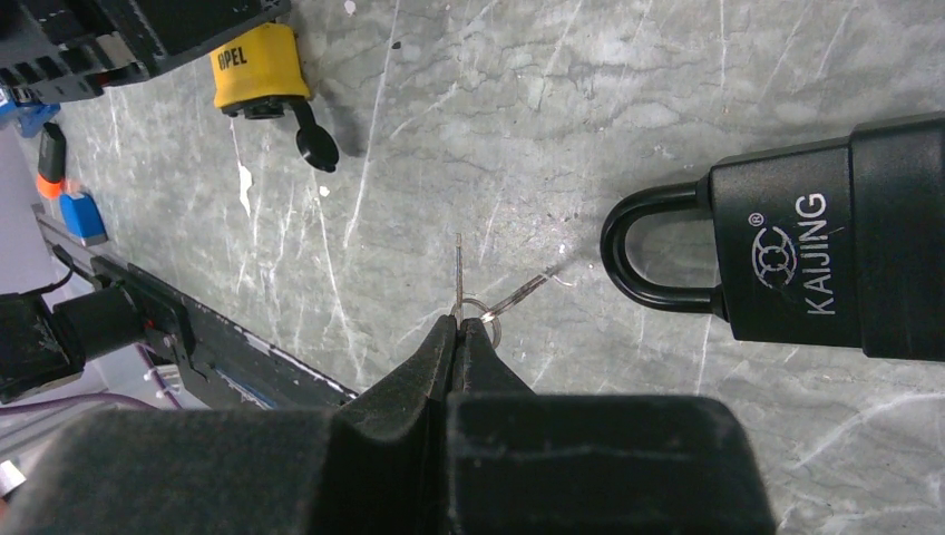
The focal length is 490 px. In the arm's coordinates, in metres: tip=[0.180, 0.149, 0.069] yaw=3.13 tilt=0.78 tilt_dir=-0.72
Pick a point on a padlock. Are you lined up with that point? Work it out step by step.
Padlock: at (825, 208)
Where the gripper would land if it went straight down: (558, 265)
Offset right in the picture ≈ 0.083 m
Offset up in the picture ≈ 0.043 m
Picture right, in the arm's axes = (cos(yaw), sin(yaw)) = (cos(3.13), sin(3.13)) = (-1.000, 0.012)
Picture up, in the arm's axes = (-sin(yaw), cos(yaw)) = (-0.012, -1.000)
Move = offset right × picture right + offset up × picture up = 0.083 × (-1.000, 0.012) + 0.043 × (-0.012, -1.000) = (-0.084, -0.042) m
Goal = tip + move = (0.180, 0.149) + (-0.084, -0.042) = (0.096, 0.107) m
Distance to move = √((-0.084)² + (-0.042)²) = 0.094 m
Lined up (within 0.02 m)? 0.094 ≥ 0.02, so no
